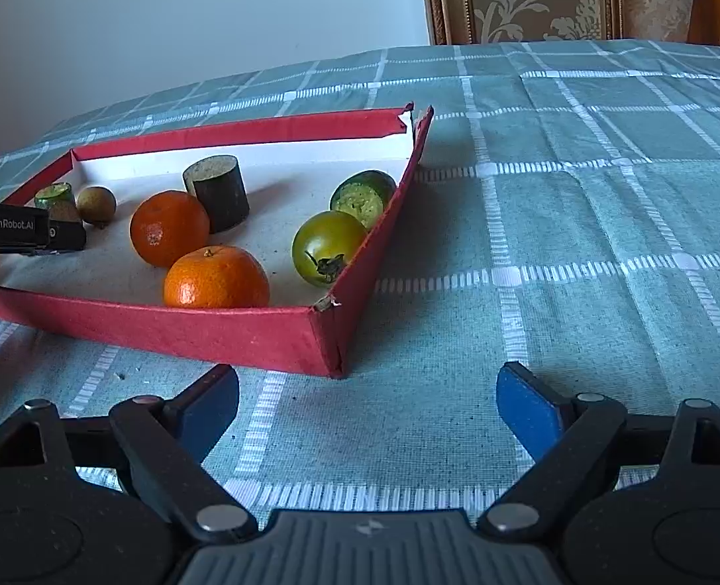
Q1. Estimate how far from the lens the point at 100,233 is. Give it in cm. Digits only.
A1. 30.7

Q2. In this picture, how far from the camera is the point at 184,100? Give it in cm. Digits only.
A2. 58.7

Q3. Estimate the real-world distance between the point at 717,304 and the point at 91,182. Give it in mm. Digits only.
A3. 465

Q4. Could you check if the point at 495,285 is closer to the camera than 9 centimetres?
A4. No

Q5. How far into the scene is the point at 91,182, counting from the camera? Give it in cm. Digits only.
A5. 39.4

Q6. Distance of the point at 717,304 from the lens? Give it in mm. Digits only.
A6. 170

